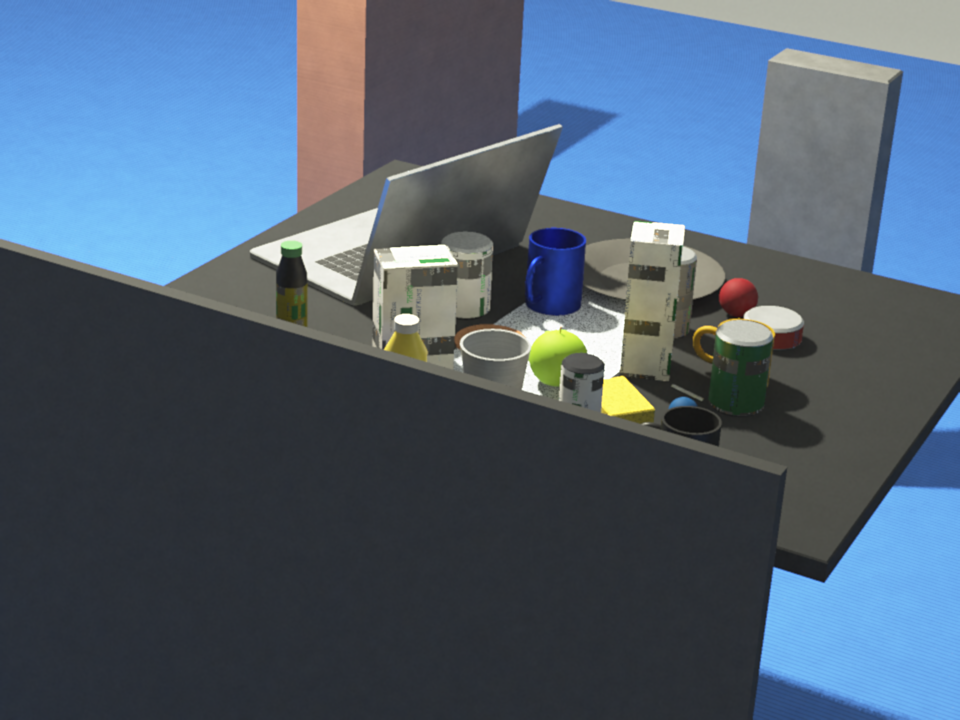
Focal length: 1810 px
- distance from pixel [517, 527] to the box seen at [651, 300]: 0.58 metres
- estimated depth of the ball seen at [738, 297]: 2.63 metres
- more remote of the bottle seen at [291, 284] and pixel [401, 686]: the bottle seen at [291, 284]
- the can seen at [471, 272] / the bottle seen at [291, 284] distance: 0.26 metres
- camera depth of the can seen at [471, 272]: 2.58 metres
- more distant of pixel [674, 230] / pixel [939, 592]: pixel [939, 592]
